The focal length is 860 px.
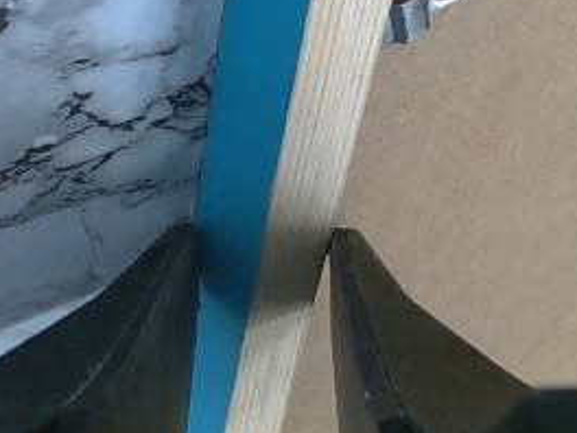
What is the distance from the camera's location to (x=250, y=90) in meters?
0.126

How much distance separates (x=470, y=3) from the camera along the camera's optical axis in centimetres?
14.0

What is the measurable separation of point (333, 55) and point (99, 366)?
55 mm

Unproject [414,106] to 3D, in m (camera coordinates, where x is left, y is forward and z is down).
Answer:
(-0.022, 0.147, -0.019)

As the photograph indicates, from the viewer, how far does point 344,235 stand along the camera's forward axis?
138 mm

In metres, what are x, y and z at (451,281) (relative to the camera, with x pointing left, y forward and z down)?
(-0.036, 0.188, 0.014)

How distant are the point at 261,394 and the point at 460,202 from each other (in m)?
0.054

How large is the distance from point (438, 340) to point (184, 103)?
0.059m

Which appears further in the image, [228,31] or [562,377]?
[562,377]

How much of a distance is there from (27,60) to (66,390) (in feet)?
0.168

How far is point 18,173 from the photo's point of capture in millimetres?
125

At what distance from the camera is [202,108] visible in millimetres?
136

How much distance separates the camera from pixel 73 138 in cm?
12.6

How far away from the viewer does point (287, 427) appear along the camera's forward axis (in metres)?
0.191

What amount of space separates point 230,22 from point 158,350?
0.164 ft

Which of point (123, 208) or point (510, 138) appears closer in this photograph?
point (123, 208)

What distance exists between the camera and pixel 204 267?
14.8 centimetres

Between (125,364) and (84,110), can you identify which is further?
(84,110)

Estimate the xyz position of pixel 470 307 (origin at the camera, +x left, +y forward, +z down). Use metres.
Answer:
(-0.042, 0.200, 0.021)

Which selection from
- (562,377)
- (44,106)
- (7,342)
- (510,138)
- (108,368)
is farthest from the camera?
(562,377)

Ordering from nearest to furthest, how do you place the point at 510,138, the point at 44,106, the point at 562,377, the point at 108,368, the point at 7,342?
1. the point at 108,368
2. the point at 44,106
3. the point at 7,342
4. the point at 510,138
5. the point at 562,377

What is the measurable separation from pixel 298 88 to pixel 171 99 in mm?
23

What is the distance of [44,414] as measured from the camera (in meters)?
0.074
